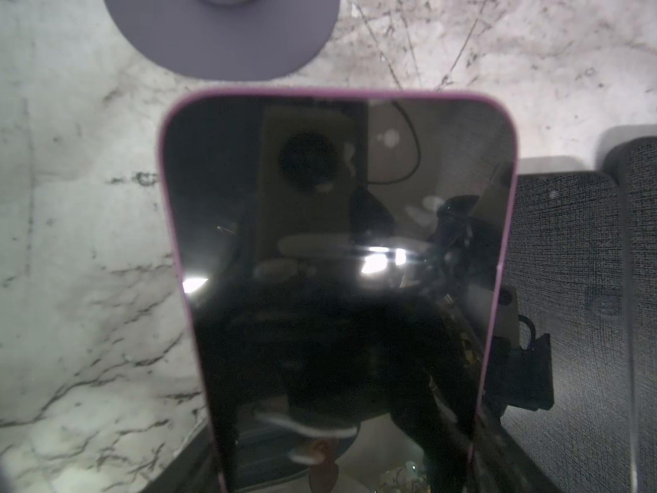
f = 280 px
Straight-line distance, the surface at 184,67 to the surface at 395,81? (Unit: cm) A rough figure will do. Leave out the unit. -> 8
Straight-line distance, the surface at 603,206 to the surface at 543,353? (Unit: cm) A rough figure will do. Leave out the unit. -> 6
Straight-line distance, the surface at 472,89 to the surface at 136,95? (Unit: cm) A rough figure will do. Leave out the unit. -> 12
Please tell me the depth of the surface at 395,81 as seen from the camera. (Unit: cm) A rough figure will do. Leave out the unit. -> 10
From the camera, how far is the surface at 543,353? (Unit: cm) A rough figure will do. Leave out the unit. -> 9
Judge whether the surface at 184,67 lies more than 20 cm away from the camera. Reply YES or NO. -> NO
